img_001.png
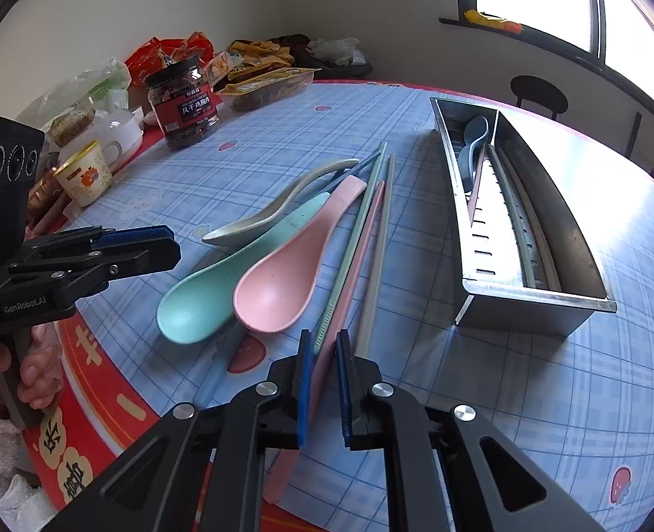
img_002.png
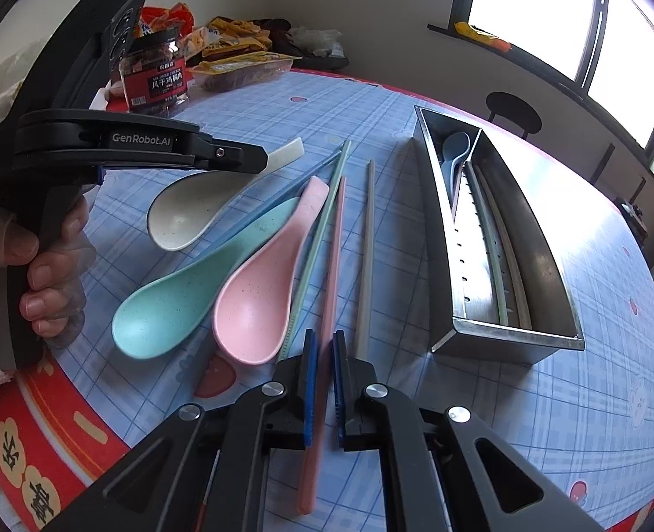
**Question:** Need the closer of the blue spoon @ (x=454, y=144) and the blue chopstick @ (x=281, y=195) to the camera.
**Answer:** blue chopstick

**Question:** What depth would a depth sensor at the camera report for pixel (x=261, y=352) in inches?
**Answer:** 4.5

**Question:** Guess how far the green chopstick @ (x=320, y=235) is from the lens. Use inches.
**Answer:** 6.9

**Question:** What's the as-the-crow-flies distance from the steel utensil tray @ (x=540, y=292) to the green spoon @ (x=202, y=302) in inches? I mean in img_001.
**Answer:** 6.7

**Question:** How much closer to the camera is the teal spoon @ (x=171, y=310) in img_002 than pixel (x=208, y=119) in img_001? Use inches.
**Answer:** 9.0

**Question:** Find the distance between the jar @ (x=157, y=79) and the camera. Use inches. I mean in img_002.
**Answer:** 9.6

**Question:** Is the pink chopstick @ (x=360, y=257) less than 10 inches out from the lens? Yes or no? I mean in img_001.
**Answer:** yes

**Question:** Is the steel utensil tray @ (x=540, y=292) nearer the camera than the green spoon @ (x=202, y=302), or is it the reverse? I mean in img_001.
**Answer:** steel utensil tray

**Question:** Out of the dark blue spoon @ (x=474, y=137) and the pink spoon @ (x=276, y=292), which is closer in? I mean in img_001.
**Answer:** pink spoon

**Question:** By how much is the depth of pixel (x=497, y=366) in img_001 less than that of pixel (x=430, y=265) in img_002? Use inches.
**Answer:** 2.1

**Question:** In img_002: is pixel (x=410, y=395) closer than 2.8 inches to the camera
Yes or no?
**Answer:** no

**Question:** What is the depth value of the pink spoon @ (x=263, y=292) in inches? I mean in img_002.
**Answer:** 5.3

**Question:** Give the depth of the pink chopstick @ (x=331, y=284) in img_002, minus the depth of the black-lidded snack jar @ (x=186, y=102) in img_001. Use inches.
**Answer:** -6.0

